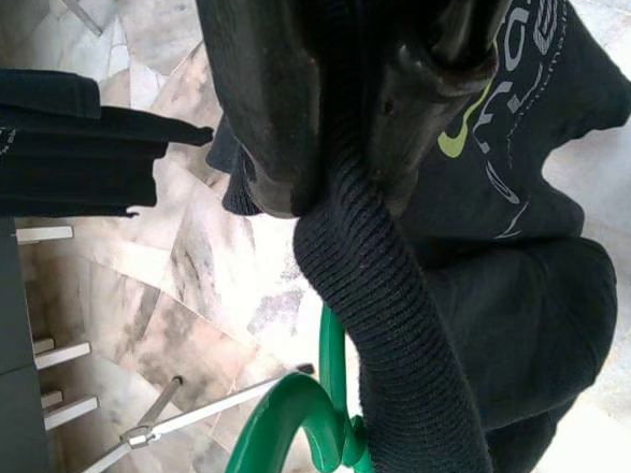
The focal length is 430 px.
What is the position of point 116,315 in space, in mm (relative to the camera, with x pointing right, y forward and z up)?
(-612, 1294, -243)

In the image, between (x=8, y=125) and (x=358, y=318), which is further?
(x=8, y=125)

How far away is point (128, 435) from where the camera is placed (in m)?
0.793

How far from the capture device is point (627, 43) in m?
0.597

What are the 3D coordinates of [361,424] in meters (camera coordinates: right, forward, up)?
(0.012, 0.106, -0.047)

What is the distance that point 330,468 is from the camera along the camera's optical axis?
11.1 cm

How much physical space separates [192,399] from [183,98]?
30.84 inches

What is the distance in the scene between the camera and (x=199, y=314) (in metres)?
1.092

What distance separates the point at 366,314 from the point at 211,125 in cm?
99.8

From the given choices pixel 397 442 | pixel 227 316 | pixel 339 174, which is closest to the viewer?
pixel 339 174

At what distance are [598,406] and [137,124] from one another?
904 millimetres

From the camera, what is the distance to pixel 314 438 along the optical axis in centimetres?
9.4

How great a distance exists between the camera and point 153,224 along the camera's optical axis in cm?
116.6

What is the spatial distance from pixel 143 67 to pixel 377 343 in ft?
3.977

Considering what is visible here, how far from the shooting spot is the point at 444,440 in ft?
0.301

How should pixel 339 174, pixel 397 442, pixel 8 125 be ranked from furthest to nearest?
pixel 8 125
pixel 397 442
pixel 339 174

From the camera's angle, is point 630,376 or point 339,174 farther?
point 630,376

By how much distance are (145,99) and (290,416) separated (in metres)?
1.189

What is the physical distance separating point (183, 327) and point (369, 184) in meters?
1.148

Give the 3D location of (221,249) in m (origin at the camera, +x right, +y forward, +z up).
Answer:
(-0.227, 1.033, -0.033)

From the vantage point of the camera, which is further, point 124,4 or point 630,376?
point 124,4

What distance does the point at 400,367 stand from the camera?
3.31 inches

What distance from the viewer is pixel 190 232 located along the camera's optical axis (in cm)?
108.7
